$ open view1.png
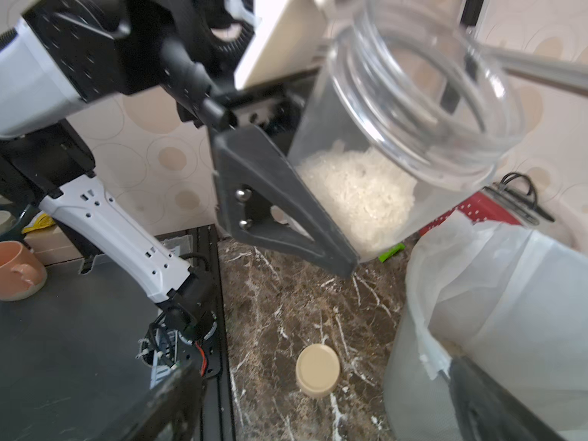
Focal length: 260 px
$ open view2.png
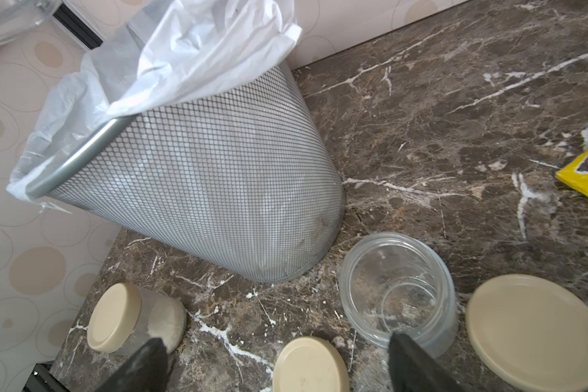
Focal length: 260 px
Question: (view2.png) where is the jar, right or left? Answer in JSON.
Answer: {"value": "left"}

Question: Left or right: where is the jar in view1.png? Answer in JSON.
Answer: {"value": "right"}

